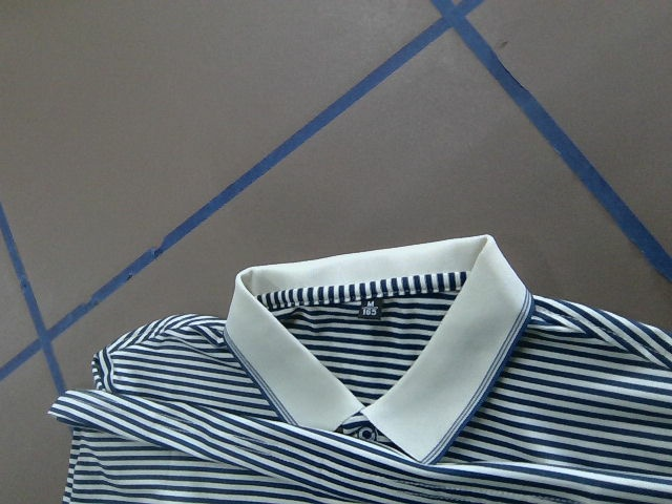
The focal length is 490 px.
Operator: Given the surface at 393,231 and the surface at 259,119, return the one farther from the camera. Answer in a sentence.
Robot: Between the surface at 393,231 and the surface at 259,119, the one lying at greater depth is the surface at 259,119.
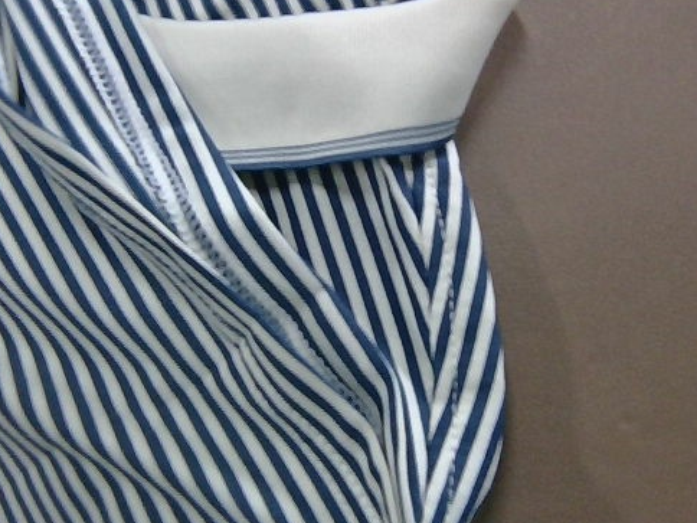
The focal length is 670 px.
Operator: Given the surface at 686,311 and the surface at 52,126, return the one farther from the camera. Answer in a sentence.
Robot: Between the surface at 686,311 and the surface at 52,126, the one lying at greater depth is the surface at 52,126.
